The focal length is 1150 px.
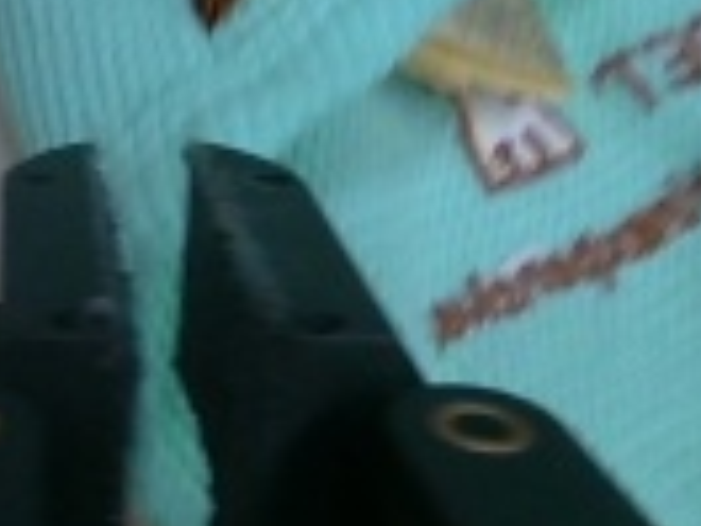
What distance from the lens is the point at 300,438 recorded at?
0.080 meters

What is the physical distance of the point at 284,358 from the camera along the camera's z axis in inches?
3.12

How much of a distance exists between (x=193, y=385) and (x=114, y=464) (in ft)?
0.058

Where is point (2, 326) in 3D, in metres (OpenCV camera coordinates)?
(-0.023, 0.005, 0.076)

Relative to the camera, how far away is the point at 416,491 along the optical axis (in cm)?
7.2

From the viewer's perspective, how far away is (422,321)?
142 mm

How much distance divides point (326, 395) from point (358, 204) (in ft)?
0.227

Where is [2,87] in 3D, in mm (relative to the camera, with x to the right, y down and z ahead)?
(-45, -23, 144)

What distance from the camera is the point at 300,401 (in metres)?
0.080

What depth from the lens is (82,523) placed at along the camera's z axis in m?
0.078

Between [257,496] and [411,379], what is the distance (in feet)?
0.043

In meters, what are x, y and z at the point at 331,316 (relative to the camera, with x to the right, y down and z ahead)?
(-0.002, 0.004, 0.082)

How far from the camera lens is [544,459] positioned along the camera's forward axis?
0.245ft

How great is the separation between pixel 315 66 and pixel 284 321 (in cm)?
5.8

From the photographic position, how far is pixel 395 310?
141 mm

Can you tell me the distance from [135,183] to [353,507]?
0.177ft

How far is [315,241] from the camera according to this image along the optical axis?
93 millimetres
